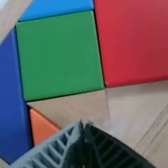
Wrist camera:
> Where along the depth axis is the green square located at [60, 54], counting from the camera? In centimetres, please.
14.1 centimetres
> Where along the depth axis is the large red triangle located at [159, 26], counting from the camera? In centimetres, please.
14.0 centimetres
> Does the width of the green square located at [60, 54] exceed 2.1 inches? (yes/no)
no
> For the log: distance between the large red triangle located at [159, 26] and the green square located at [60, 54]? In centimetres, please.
4.5 centimetres
